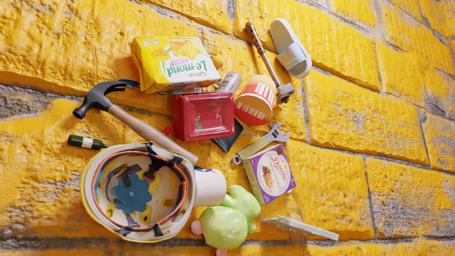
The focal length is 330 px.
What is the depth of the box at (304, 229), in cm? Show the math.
Opposite edges: (269, 218), (337, 240)
True size across the line of sight ≈ 21.1 cm
Apparent size = √((337 - 269)² + (240 - 218)²) = 71 px
Distance = focal length × true size / apparent size = 330 × 21.1 / 71 = 98.1 cm
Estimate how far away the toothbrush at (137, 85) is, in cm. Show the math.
Opposite edges: (117, 80), (166, 92)
True size across the line of sight ≈ 13.5 cm
Apparent size = √((166 - 117)² + (92 - 80)²) = 50 px
Distance = focal length × true size / apparent size = 330 × 13.5 / 50 = 89.1 cm
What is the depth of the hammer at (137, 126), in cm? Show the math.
Opposite edges: (75, 108), (198, 158)
True size across the line of sight ≈ 32.6 cm
Apparent size = √((198 - 75)² + (158 - 108)²) = 133 px
Distance = focal length × true size / apparent size = 330 × 32.6 / 133 = 80.9 cm
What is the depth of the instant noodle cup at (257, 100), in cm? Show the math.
Opposite edges: (255, 75), (255, 125)
True size across the line of sight ≈ 15.9 cm
Apparent size = 125 - 75 = 50 px
Distance = focal length × true size / apparent size = 330 × 15.9 / 50 = 104.9 cm
